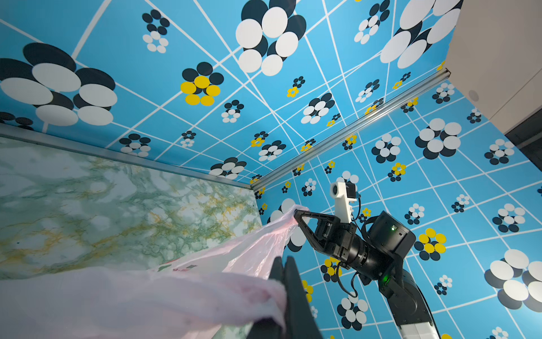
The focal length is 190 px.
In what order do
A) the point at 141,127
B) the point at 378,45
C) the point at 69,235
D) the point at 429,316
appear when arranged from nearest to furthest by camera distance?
the point at 429,316 → the point at 69,235 → the point at 141,127 → the point at 378,45

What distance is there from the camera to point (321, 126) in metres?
0.770

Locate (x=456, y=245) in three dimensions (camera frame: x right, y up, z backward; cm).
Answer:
(54.8, -26.2, -60.2)

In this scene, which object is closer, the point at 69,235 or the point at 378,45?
the point at 69,235

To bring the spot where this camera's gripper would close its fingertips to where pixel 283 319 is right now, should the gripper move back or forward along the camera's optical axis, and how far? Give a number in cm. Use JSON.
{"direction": "back", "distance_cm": 3.3}

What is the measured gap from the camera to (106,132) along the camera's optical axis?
0.451 metres

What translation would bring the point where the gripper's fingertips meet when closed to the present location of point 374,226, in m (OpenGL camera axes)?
(0.185, -0.080, -0.287)

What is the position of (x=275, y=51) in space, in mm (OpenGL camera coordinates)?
(-17, 227, -438)

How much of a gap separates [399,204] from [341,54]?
53.5 centimetres

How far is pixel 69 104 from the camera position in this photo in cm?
37.4

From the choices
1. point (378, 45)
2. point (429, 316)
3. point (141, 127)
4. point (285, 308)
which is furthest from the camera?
point (378, 45)

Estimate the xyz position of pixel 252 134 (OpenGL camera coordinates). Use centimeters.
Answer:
(-10.4, 7.5, -65.6)

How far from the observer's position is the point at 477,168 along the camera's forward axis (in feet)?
2.036

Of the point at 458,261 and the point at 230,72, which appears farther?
the point at 458,261

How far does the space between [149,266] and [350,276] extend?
660mm

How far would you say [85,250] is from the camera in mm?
356

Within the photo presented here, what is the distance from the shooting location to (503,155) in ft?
1.963

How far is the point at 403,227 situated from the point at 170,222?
0.558m

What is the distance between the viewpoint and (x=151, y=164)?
1.843 feet

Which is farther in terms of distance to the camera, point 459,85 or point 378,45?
point 459,85

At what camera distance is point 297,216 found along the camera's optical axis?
36.7 centimetres

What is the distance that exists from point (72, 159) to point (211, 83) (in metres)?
0.324

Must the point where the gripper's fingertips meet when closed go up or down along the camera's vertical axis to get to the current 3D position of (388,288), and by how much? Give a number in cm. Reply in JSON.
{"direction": "down", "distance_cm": 17.0}

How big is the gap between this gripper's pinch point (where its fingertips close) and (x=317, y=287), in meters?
0.818

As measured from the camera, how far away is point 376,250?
14.79 inches

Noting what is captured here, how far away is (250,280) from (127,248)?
0.491m

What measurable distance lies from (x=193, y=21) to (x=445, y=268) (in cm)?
91.1
